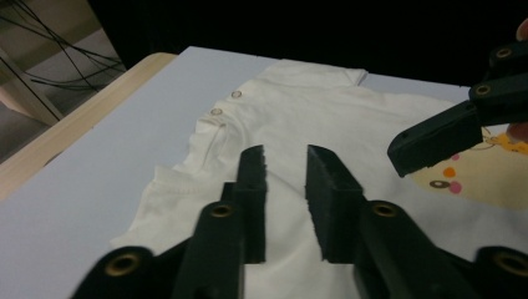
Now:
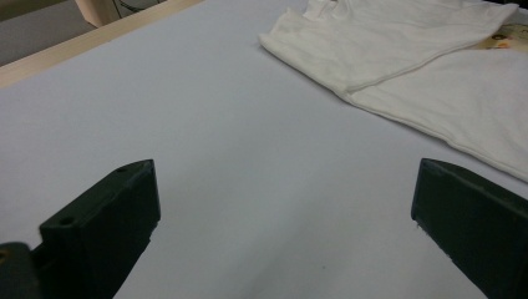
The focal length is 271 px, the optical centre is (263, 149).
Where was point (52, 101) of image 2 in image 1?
out of view
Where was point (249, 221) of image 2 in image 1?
out of view
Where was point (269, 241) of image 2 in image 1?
out of view
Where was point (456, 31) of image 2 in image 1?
[386, 155]
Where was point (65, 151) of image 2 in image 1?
out of view
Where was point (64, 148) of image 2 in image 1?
out of view
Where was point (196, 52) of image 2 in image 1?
[24, 286]
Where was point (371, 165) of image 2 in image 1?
out of view
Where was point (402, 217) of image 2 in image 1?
out of view
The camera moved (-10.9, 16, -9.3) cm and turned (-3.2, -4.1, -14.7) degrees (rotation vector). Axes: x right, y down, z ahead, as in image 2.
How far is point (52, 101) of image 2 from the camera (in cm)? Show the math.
Same point in image 1: out of view, so can't triangulate
Estimated depth ≈ 27.1 cm
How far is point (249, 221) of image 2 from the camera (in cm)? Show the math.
Same point in image 1: out of view, so can't triangulate
Estimated depth ≈ 18.3 cm
